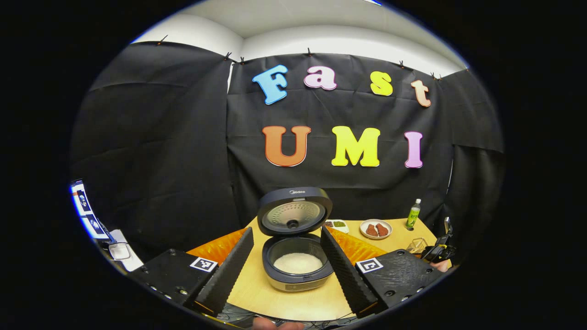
distance from the spot at pixel (254, 146) to the spot at pixel (392, 79)?
[1] 0.808 meters
[2] 1.797 meters
[3] 1.205 meters
[4] 2.680 meters

3

How far is the spot at pixel (254, 146) from me, looking through this camera?
[1] 0.102 meters
[2] 0.216 meters
[3] 0.457 meters
[4] 0.968 meters

4

Compare the depth of the spot at pixel (319, 261) and the spot at pixel (313, 128); which is closer to the camera?
[1] the spot at pixel (319, 261)
[2] the spot at pixel (313, 128)

1

Is distance camera to the spot at pixel (221, 175) smaller than 0.42 meters?
[1] No
[2] Yes

1

